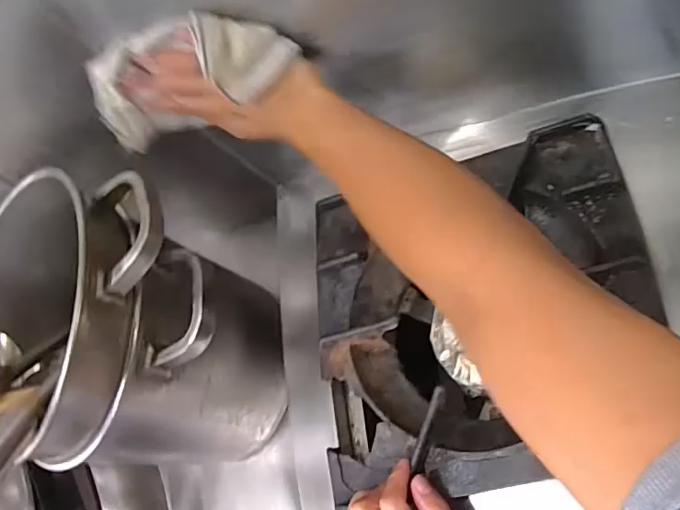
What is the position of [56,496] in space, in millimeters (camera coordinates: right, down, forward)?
(-404, 304, 642)

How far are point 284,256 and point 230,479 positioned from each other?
27.8 cm

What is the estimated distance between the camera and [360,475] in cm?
45.1

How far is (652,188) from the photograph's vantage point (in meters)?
0.43

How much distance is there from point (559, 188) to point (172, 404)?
0.40 metres

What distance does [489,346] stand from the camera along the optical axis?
0.859 feet

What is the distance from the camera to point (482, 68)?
0.54 metres

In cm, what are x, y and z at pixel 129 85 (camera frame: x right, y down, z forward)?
(-18.8, -14.0, 44.7)

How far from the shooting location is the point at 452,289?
29.0 cm

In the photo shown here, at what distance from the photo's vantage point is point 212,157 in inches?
26.71

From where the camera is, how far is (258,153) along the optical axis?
0.65 meters

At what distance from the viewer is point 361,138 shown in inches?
14.61

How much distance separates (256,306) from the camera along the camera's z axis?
0.61m

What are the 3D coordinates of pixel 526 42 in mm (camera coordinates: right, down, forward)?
(178, -218, 522)
